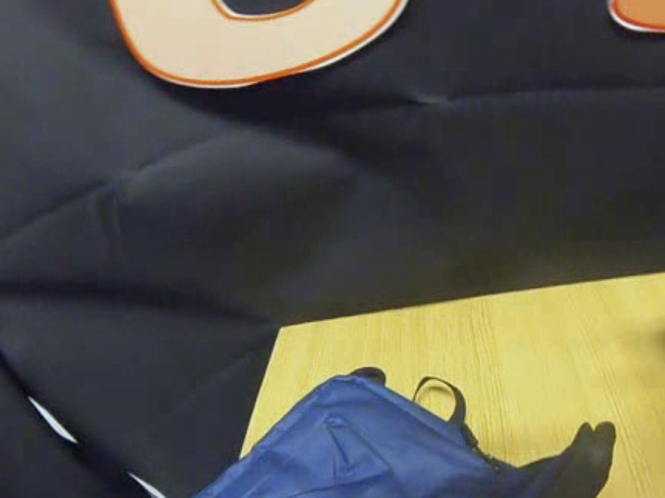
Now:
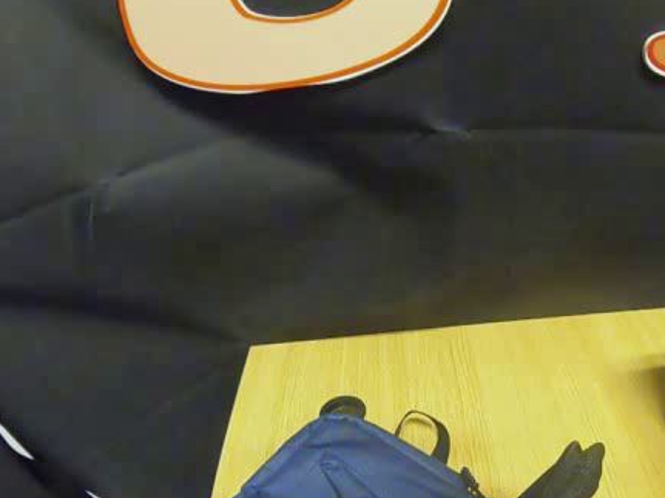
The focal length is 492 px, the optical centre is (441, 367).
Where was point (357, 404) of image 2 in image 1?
[377, 374]
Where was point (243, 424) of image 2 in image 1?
[270, 400]
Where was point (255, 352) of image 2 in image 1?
[284, 332]
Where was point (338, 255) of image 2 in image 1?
[349, 231]
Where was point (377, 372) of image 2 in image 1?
[399, 345]
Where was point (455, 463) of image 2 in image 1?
[469, 425]
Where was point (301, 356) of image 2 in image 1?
[328, 334]
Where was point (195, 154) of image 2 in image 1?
[203, 146]
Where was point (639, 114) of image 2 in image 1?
[620, 71]
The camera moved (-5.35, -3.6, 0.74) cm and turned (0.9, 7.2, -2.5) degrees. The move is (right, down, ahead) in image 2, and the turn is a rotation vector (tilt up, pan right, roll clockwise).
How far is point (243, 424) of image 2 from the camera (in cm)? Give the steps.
Same point in image 1: (270, 400)
Lens distortion: too large to triangulate
Estimated depth ≈ 58.5 cm
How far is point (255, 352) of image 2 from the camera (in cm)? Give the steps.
Same point in image 1: (284, 332)
Lens distortion: too large to triangulate
Estimated depth ≈ 67.4 cm
